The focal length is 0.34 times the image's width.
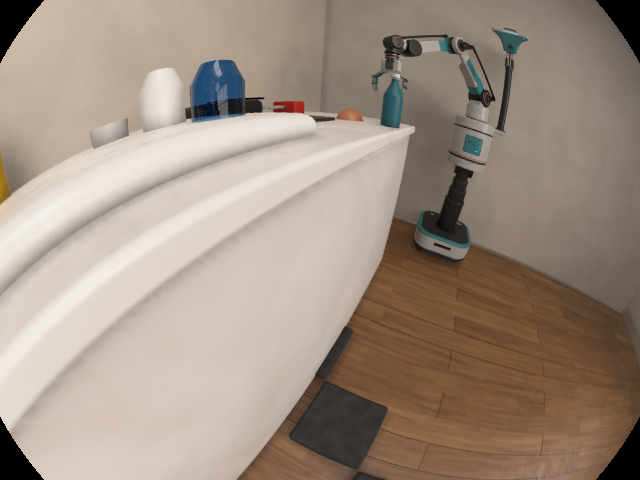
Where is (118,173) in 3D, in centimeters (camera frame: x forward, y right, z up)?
(12.0, -16.4, 5.4)

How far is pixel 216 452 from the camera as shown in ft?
0.842

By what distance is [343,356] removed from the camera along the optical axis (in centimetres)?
93.2

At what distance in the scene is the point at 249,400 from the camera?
0.325m

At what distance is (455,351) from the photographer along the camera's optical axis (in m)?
0.917

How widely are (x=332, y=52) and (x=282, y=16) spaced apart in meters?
0.695

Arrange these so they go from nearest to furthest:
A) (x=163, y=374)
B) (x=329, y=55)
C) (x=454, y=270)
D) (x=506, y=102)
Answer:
(x=163, y=374), (x=506, y=102), (x=454, y=270), (x=329, y=55)

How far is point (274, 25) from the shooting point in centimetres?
96.3

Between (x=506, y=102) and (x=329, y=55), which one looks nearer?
(x=506, y=102)

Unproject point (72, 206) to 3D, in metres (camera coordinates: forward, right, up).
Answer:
(0.088, -0.186, 0.025)

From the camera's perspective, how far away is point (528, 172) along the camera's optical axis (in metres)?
1.200

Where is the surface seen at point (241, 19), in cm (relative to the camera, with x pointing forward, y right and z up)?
(75.9, -45.6, 128.2)

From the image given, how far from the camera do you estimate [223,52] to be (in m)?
0.813

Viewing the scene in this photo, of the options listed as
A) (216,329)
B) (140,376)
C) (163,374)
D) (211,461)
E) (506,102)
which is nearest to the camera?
(140,376)

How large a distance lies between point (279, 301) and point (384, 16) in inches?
87.83

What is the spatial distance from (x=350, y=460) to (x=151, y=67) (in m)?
1.767

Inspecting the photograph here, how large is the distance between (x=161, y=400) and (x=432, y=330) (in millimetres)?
1240

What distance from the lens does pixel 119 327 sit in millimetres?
101

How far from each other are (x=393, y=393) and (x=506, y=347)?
809mm

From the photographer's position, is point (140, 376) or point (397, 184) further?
point (397, 184)

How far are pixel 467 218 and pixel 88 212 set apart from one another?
2238 mm

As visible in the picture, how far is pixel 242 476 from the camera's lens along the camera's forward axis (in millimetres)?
436

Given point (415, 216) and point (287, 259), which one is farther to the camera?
point (415, 216)
